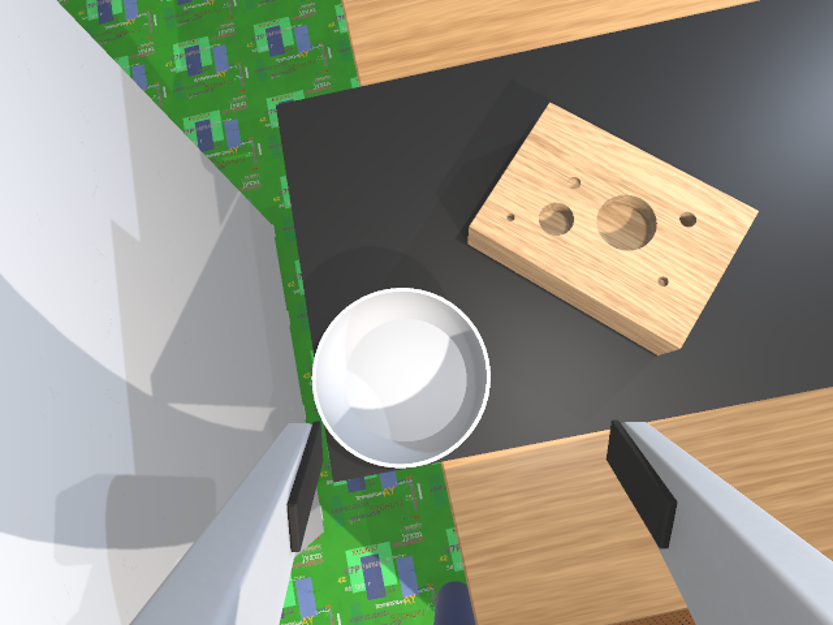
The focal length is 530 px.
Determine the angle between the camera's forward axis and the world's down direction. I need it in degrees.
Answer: 12 degrees
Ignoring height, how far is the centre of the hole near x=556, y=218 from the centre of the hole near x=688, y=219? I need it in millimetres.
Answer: 103mm
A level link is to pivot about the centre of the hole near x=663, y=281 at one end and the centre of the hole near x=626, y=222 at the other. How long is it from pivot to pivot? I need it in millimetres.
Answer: 55mm
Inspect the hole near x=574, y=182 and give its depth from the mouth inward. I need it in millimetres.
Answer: 4mm
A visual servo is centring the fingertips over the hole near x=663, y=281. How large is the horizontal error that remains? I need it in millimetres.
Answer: 194mm
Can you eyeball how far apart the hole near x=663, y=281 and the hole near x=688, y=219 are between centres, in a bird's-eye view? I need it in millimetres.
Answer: 55mm
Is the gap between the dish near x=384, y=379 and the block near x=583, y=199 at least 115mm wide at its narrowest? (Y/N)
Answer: N
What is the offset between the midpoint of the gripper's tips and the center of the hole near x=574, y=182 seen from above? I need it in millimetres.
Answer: 215mm
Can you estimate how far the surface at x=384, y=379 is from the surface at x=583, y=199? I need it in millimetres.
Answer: 223mm
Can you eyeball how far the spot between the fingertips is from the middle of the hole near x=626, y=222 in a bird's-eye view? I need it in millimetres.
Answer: 208mm
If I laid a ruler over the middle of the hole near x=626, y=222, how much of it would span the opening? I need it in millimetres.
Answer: 47mm
